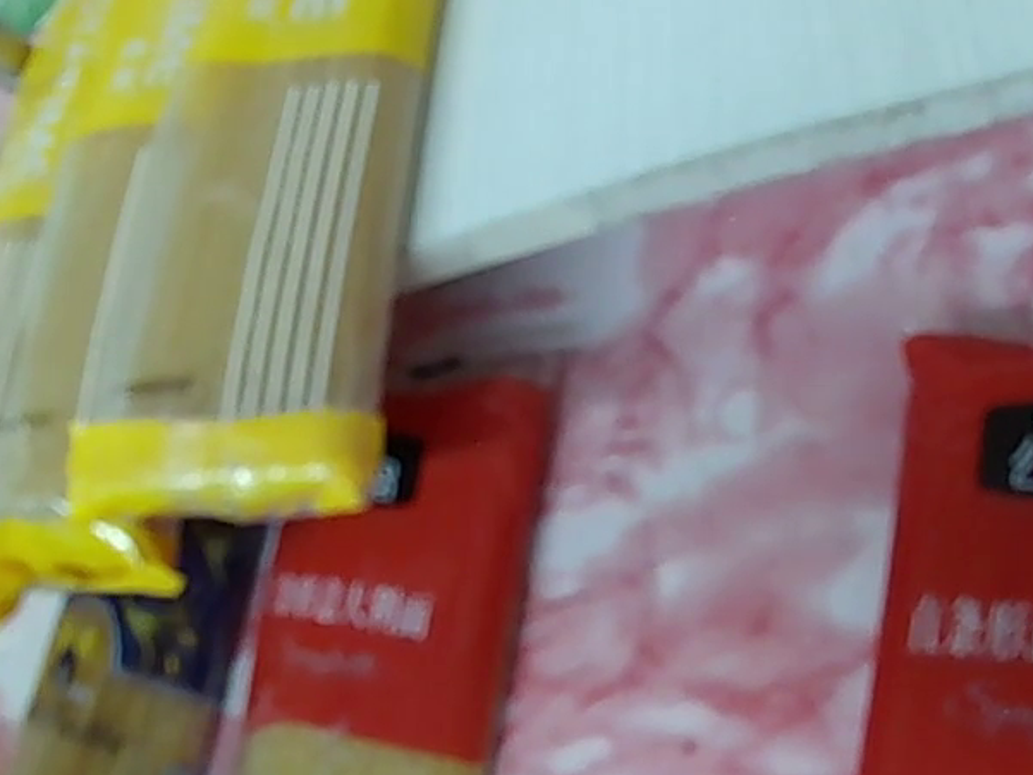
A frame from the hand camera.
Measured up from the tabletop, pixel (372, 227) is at 3 in.
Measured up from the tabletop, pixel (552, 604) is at 0 in.
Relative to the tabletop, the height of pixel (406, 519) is 1 in.
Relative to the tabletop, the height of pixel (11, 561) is 4 in.
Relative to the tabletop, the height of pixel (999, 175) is 0 in.
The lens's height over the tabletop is 10 in.
